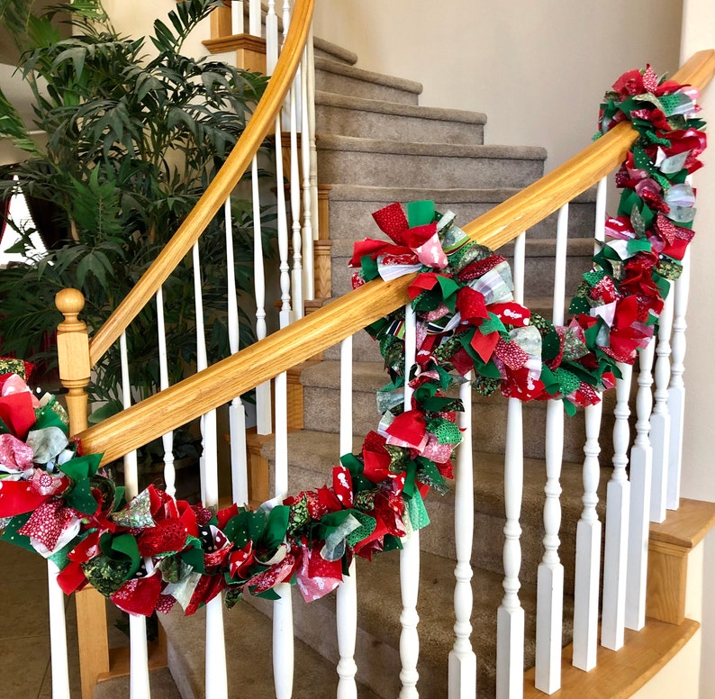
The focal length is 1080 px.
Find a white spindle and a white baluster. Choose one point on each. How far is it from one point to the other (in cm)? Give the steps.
White spindle: at (553, 506), depth ≈ 197.4 cm
White baluster: at (590, 509), depth ≈ 205.5 cm
Offset across the image ≈ 8.7 cm
Depth offset = 205.5 - 197.4 = 8.1 cm
Straight-line distance = √(offset across the image² + depth offset²) = √(8.7² + 8.1²) = 11.9 cm
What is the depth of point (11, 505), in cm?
152.2
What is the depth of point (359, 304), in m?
1.703
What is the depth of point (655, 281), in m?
2.017
